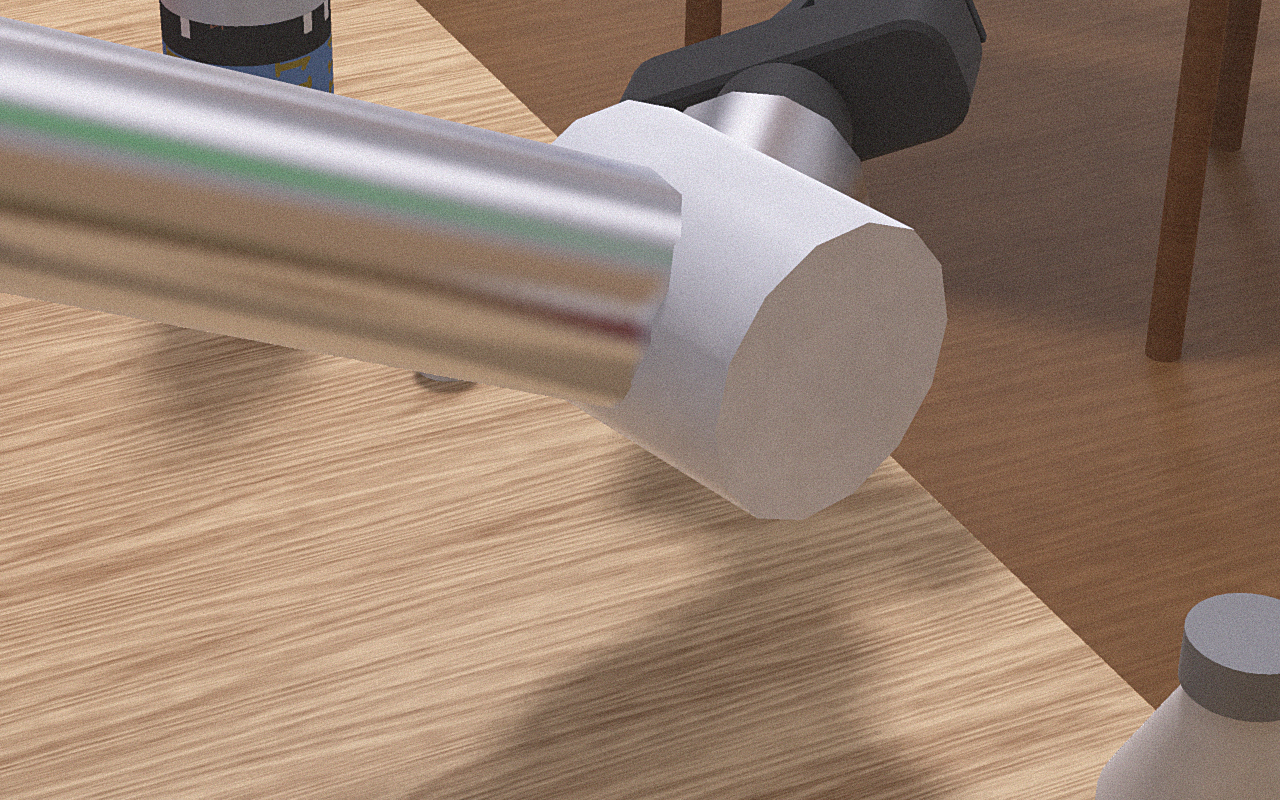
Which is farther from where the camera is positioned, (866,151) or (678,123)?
(866,151)

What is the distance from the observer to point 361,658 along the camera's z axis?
89.5cm

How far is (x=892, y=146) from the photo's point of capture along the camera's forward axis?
936mm

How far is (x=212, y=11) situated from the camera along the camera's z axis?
1.008 m

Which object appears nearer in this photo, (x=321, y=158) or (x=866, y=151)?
(x=321, y=158)

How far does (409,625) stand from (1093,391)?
4.562ft

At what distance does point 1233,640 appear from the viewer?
25.14 inches

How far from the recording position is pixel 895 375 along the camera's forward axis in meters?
0.831

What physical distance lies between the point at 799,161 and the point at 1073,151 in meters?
1.762

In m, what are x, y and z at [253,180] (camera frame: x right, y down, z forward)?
(-0.098, -0.056, 0.743)

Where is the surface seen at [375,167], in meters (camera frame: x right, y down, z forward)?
(-0.069, -0.060, 0.760)

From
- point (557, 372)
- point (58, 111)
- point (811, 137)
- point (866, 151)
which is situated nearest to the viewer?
point (58, 111)

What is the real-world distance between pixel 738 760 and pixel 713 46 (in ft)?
0.810

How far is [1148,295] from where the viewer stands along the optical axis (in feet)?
7.749

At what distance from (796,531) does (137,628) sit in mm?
215

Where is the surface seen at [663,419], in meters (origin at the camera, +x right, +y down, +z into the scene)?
(0.006, 0.005, 0.804)

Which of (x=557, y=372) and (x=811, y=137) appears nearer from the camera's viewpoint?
(x=557, y=372)

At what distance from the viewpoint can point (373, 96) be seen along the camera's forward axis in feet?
4.025

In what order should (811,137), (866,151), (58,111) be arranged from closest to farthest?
1. (58,111)
2. (811,137)
3. (866,151)

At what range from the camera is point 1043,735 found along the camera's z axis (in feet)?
2.851

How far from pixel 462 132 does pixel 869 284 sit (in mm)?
119

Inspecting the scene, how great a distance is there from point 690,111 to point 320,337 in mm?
166

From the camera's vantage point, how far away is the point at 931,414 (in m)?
2.201
